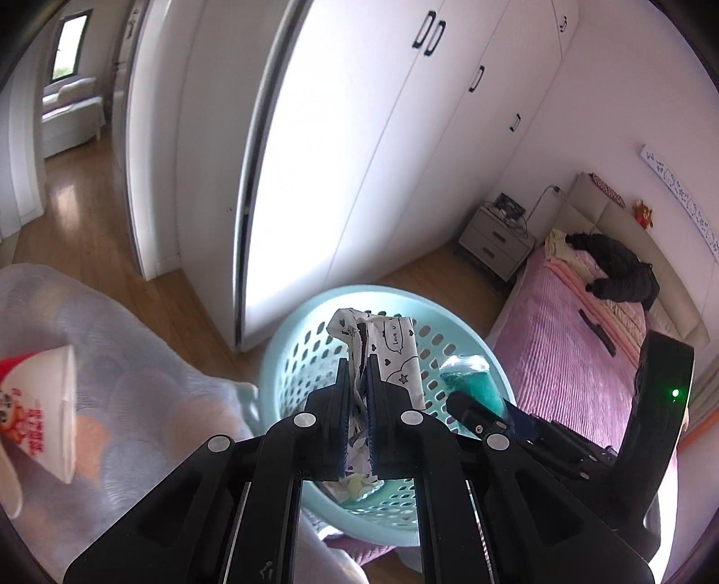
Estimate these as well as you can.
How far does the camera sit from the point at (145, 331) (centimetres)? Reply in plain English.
The distance from the camera to the point at (145, 331) comes out to 16.7 cm.
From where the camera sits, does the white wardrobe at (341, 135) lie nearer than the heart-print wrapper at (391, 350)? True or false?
false
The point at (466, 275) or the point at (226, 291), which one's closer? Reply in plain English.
Of the point at (226, 291) and the point at (466, 275), the camera is closer to the point at (226, 291).
